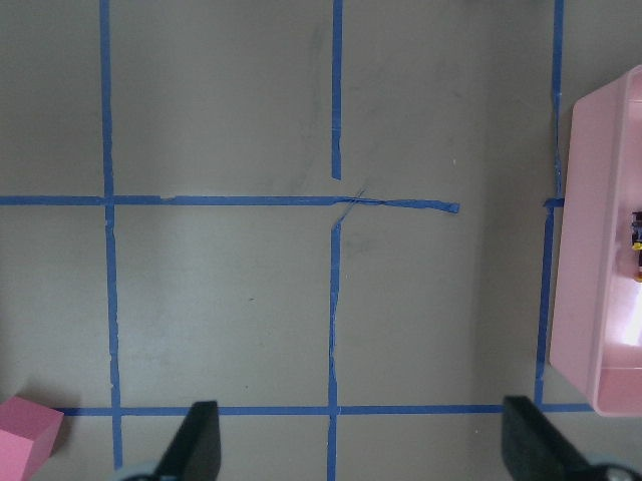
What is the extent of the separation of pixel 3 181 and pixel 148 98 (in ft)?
0.59

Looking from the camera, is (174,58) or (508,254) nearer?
(174,58)

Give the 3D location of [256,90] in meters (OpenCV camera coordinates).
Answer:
(-0.069, -0.160, 0.491)

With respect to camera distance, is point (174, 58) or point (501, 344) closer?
point (174, 58)

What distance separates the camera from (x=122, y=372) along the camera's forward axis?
20.33 inches

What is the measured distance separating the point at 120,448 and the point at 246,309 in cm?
21.5

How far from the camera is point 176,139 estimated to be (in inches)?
19.42

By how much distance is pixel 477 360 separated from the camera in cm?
52.8

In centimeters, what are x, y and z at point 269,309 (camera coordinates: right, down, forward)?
(-5.8, 7.4, 51.4)

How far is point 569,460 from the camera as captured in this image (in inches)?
4.33

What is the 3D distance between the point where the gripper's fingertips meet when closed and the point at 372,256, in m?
0.36

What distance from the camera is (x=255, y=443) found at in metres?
0.53

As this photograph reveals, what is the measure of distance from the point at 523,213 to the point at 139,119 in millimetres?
425

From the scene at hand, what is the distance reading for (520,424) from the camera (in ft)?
0.43

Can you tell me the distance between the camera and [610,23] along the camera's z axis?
495 millimetres

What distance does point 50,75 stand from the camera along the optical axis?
48.2cm

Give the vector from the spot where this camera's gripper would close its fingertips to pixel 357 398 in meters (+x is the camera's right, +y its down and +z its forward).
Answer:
(0.028, 0.119, 0.367)

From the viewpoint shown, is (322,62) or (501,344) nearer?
(322,62)

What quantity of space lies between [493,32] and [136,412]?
0.57 m

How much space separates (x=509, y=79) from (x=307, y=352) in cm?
36.9

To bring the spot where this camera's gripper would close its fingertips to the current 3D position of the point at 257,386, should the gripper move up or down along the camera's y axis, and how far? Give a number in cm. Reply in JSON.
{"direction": "down", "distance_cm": 10.4}

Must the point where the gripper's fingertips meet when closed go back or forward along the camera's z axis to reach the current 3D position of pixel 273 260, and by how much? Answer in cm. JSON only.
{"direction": "forward", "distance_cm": 34.9}

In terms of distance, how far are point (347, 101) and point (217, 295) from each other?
252 mm

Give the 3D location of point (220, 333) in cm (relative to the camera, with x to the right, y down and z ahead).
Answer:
(-11.3, 10.1, 51.5)

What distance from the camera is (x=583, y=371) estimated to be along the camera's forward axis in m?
0.46
